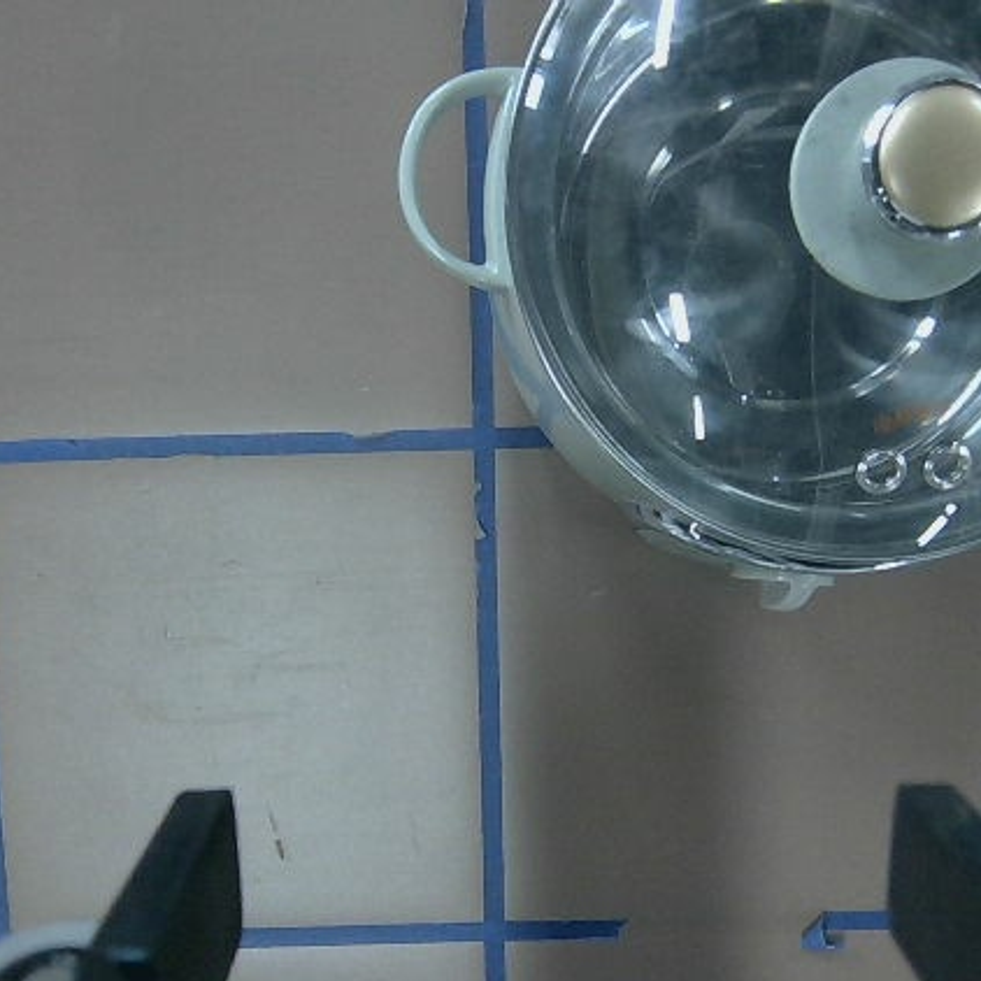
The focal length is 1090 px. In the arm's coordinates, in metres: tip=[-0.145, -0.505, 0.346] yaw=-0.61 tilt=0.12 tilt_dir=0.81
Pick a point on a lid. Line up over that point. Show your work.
Lid: pixel (861, 261)
Spot straight below the gripper: (513, 574)
Error right in the picture: about 0.097 m
Error up in the picture: about 0.108 m
Picture right, in the arm's axes = (cos(yaw), sin(yaw)) = (cos(-0.61), sin(-0.61)) = (0.820, -0.573)
Picture up, in the arm's axes = (-sin(yaw), cos(yaw)) = (0.573, 0.820)
Move = error right * picture right + error up * picture up = 0.097 * (0.820, -0.573) + 0.108 * (0.573, 0.820) = (0.141, 0.033) m
Goal = tip + move = (-0.145, -0.505) + (0.141, 0.033) = (-0.004, -0.472) m
Length of the move = sqrt(0.141^2 + 0.033^2) = 0.145 m
Already lined up (within 0.02 m)? 0.145 >= 0.02, so no
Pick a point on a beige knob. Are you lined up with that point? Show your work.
Beige knob: pixel (947, 145)
Spot straight below the gripper: (513, 574)
Error right in the picture: about 0.113 m
Error up in the picture: about 0.135 m
Picture right, in the arm's axes = (cos(yaw), sin(yaw)) = (cos(-0.61), sin(-0.61)) = (0.820, -0.573)
Picture up, in the arm's axes = (-sin(yaw), cos(yaw)) = (0.573, 0.820)
Move = error right * picture right + error up * picture up = 0.113 * (0.820, -0.573) + 0.135 * (0.573, 0.820) = (0.170, 0.046) m
Goal = tip + move = (-0.145, -0.505) + (0.170, 0.046) = (0.025, -0.459) m
Length of the move = sqrt(0.170^2 + 0.046^2) = 0.176 m
Lined up (within 0.02 m)? 0.176 >= 0.02, so no
